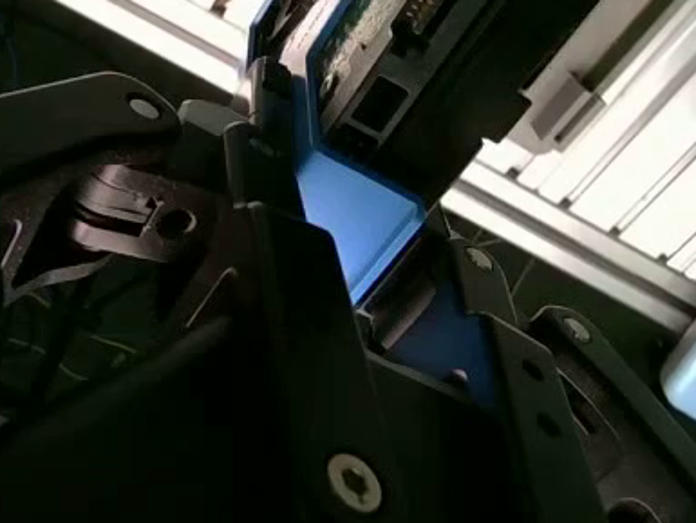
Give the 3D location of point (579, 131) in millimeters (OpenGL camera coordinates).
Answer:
(122, 70, -391)

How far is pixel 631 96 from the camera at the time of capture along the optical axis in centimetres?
41.2

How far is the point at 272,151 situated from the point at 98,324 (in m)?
1.434

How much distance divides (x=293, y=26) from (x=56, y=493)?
15.3 cm

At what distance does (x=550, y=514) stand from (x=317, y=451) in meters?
0.028

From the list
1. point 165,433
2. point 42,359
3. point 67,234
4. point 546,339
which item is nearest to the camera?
point 165,433

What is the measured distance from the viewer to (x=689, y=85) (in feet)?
1.344

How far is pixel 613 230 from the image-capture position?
1.538 feet

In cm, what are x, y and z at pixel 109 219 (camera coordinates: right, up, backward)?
(-3.6, 0.6, -10.5)

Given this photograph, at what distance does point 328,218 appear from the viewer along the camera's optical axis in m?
0.133

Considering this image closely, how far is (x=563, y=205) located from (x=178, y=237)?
1.245 ft

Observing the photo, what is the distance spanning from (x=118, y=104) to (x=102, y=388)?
50 millimetres

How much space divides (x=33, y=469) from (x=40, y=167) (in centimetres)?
4.1

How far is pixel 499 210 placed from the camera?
0.454 meters

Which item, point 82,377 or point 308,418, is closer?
point 308,418

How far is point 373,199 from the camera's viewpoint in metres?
0.131

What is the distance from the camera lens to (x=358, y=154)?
0.429 feet

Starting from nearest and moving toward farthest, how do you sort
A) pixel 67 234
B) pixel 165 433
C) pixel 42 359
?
pixel 165 433
pixel 67 234
pixel 42 359

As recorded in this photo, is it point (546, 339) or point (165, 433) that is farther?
point (546, 339)

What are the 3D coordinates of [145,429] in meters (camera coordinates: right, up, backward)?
(-0.020, -0.017, -0.070)

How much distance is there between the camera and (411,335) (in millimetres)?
125

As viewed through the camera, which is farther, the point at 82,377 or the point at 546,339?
the point at 82,377

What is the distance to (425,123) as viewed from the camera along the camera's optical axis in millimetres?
127
